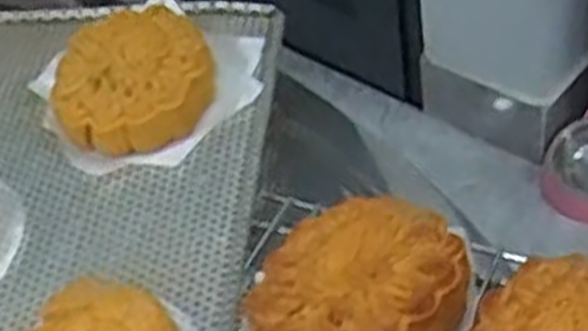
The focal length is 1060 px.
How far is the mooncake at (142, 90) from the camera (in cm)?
52.0
